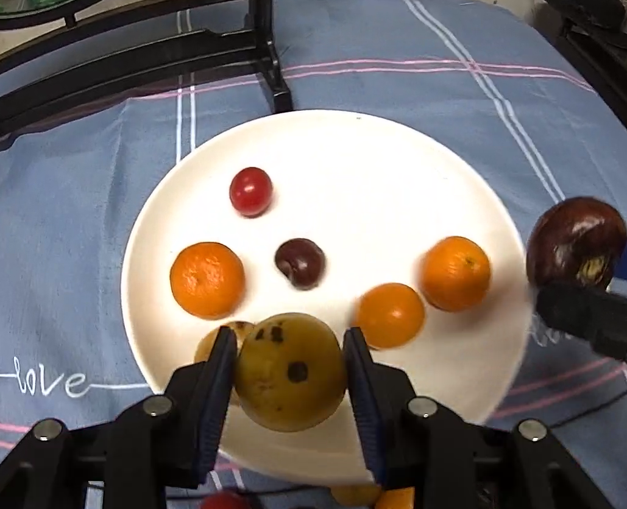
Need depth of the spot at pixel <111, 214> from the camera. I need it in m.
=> 0.251 metres.
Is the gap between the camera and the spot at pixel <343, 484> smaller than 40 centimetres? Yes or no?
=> Yes.
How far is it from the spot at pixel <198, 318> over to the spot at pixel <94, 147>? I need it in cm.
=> 20.3 centimetres.
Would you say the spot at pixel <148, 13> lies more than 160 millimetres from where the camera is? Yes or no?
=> Yes.
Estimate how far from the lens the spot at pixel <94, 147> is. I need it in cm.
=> 28.8 centimetres.
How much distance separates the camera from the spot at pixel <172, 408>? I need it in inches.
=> 3.0 inches.
